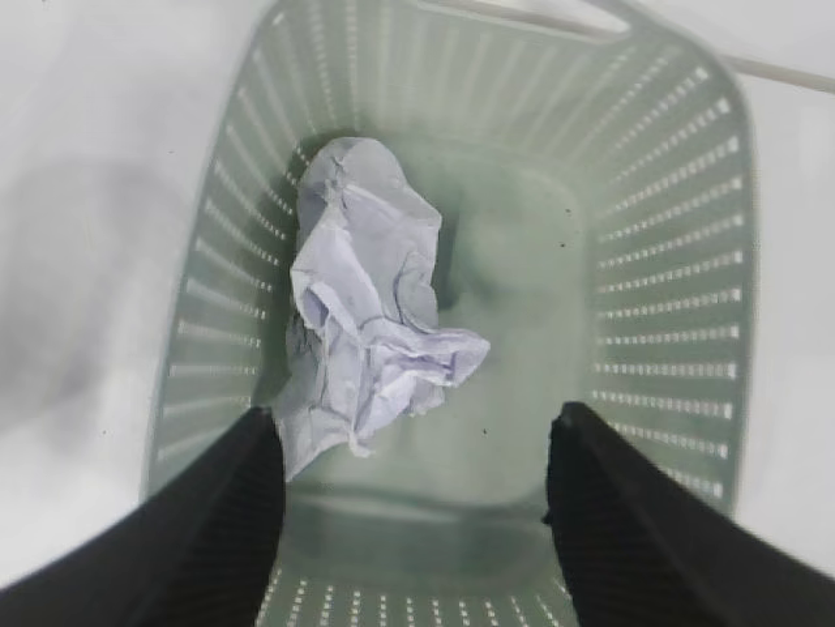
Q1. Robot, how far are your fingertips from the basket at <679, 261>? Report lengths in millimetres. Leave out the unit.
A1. 130

